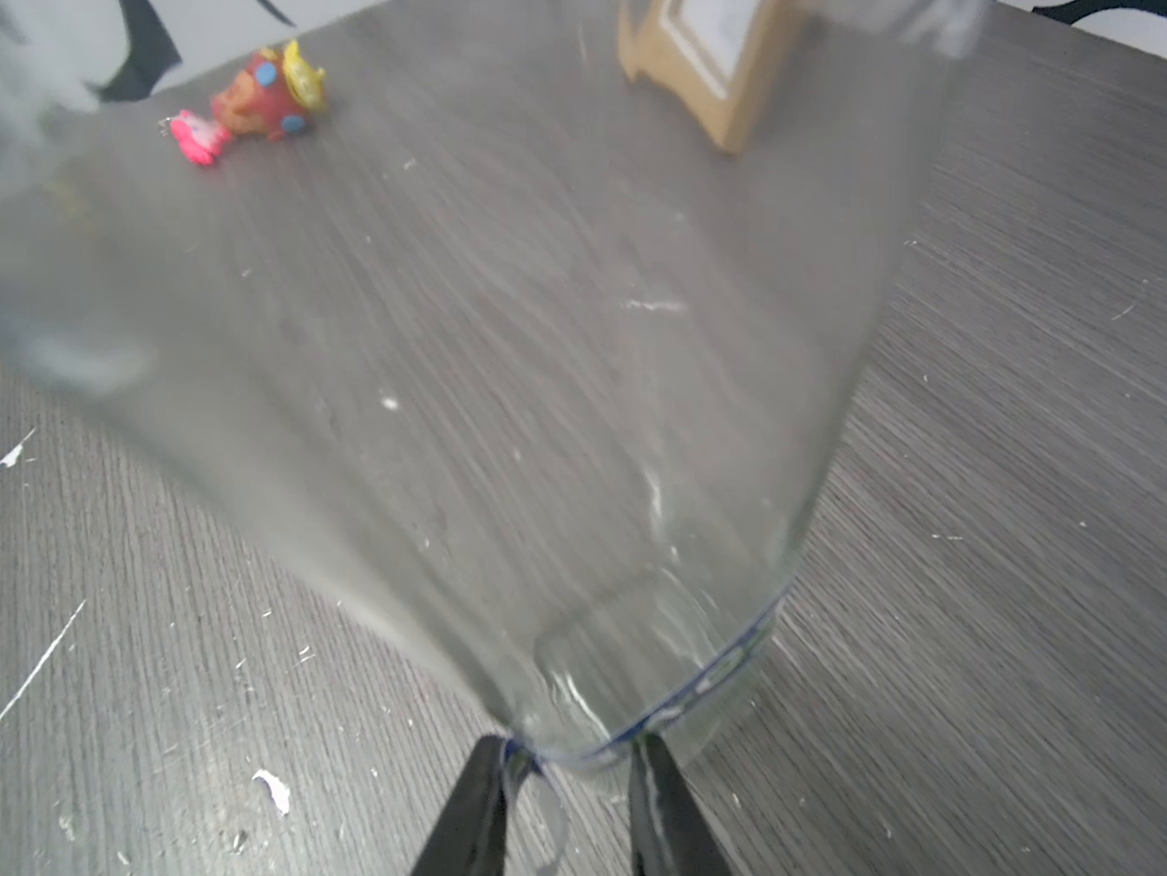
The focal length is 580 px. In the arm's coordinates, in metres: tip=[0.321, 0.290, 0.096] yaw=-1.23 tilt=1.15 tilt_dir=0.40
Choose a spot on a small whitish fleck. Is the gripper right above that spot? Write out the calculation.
Small whitish fleck: pixel (276, 786)
Where the gripper would land: (621, 825)
Gap right in the picture ~ -0.103 m
Gap up in the picture ~ 0.010 m
Picture right, in the arm's axes = (cos(yaw), sin(yaw)) = (cos(-1.23), sin(-1.23)) = (0.334, -0.942)
Picture up, in the arm's axes = (-sin(yaw), cos(yaw)) = (0.942, 0.334)
Move = gap right * picture right + gap up * picture up = -0.103 * (0.334, -0.942) + 0.010 * (0.942, 0.334) = (-0.025, 0.100) m
Target = tip + move = (0.321, 0.290) + (-0.025, 0.100) = (0.296, 0.390) m
Distance to move = sqrt((-0.025)**2 + 0.100**2) = 0.103 m
Lined up (within 0.02 m)? 0.103 >= 0.02, so no
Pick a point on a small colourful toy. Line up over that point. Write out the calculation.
Small colourful toy: pixel (271, 99)
Where the gripper would land: (621, 825)
Gap right in the picture ~ -0.205 m
Gap up in the picture ~ 0.351 m
Picture right, in the arm's axes = (cos(yaw), sin(yaw)) = (cos(-1.23), sin(-1.23)) = (0.334, -0.942)
Picture up, in the arm's axes = (-sin(yaw), cos(yaw)) = (0.942, 0.334)
Move = gap right * picture right + gap up * picture up = -0.205 * (0.334, -0.942) + 0.351 * (0.942, 0.334) = (0.262, 0.310) m
Target = tip + move = (0.321, 0.290) + (0.262, 0.310) = (0.583, 0.600) m
Distance to move = sqrt(0.262**2 + 0.310**2) = 0.406 m
Lined up already (within 0.02 m)? 0.406 >= 0.02, so no
